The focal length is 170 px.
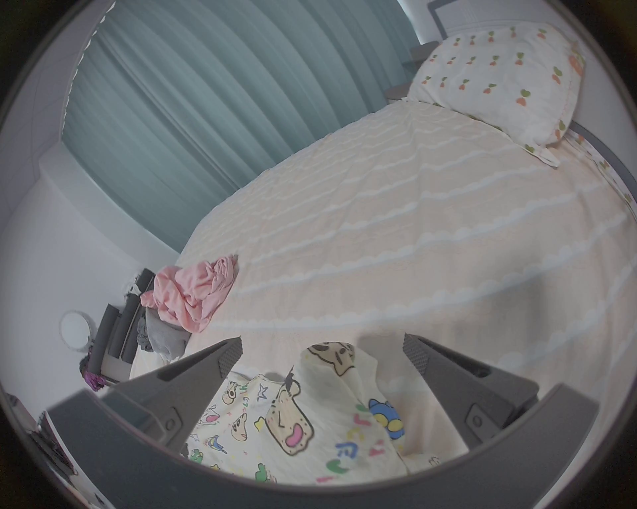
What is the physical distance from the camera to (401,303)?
0.177 metres

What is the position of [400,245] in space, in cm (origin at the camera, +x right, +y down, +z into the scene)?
(11.0, -1.3, 21.7)

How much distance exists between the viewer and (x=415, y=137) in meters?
0.337

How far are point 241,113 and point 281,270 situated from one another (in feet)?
4.058

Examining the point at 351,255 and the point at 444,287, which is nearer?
the point at 444,287

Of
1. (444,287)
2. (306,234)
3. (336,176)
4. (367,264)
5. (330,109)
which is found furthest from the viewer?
(330,109)

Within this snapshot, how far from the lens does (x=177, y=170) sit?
1186 mm

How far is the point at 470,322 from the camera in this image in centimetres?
12.5

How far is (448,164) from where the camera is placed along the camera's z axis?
24.0 centimetres

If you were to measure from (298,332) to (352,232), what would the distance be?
6.87 inches

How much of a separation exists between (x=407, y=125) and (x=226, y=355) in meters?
0.616

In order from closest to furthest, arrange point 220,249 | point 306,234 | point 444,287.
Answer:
point 444,287, point 306,234, point 220,249

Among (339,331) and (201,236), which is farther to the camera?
(201,236)

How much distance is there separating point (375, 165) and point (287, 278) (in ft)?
1.038

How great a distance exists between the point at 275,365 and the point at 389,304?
0.557ft

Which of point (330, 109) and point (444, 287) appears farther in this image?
point (330, 109)

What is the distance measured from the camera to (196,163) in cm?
114.8

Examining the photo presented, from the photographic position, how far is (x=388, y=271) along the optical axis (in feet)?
0.679

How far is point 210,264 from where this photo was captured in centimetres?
41.4

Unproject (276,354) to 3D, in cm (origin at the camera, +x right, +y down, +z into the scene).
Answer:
(-5.8, 13.9, 21.6)

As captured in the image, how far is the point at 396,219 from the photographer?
0.801ft

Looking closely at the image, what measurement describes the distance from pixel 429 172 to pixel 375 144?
9.54 inches

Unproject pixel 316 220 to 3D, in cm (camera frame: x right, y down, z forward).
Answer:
(-0.6, -7.1, 35.3)
